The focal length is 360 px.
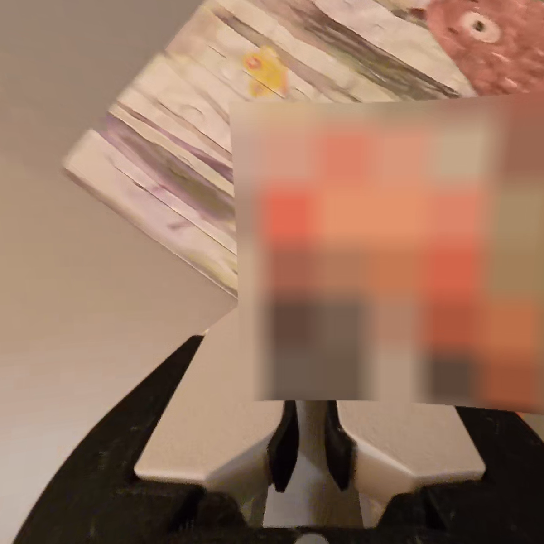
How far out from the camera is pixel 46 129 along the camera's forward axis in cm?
17.7

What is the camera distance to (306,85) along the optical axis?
0.17 metres

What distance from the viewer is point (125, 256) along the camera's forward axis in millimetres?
162

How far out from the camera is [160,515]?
0.188 ft

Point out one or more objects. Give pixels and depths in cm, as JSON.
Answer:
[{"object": "brown owl", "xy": [542, 62], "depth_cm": 16.3}]

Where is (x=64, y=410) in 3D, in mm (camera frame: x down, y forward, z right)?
(56, 150, -79)

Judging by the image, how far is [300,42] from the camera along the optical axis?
0.577 feet

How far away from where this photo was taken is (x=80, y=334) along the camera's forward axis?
15.6cm

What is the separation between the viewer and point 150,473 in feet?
0.21

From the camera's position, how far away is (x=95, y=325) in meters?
0.16

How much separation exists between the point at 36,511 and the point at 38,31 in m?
0.20

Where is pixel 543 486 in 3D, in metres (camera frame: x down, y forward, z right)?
(0.037, 0.053, 0.047)
